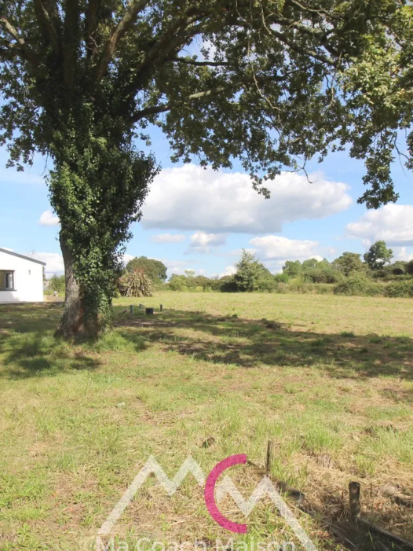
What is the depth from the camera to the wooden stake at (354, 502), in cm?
296.5
